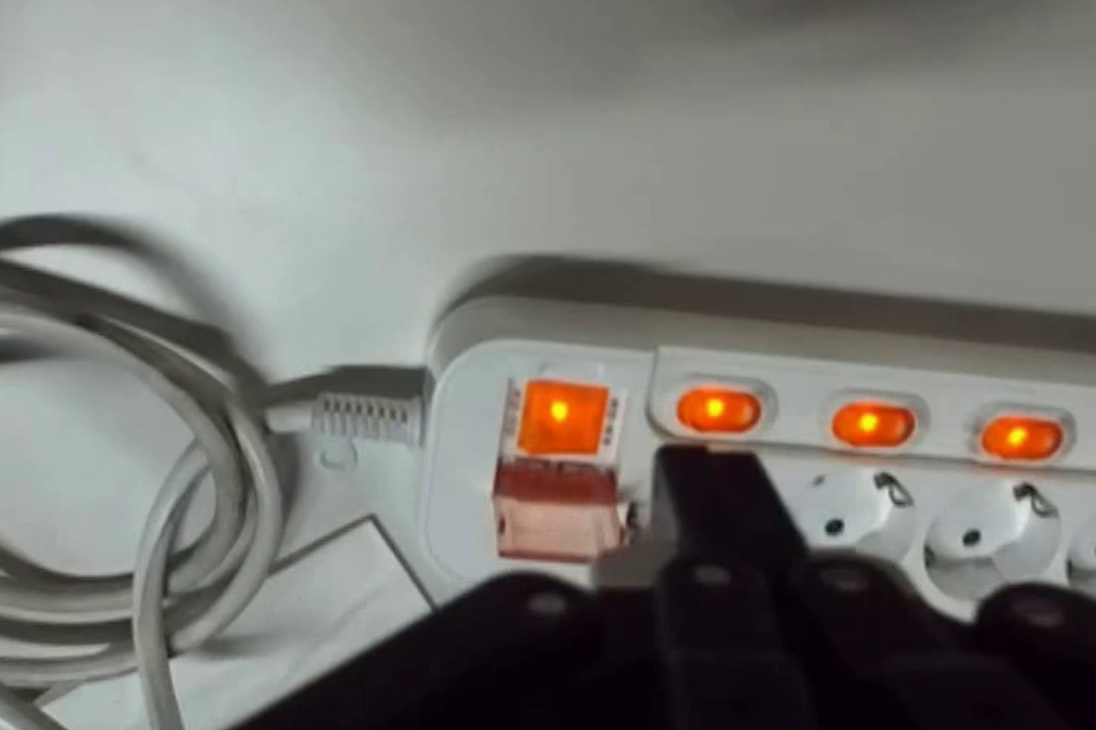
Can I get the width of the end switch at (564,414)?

Roughly 2.3 centimeters.

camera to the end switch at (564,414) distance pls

Roughly 30.7 centimeters.

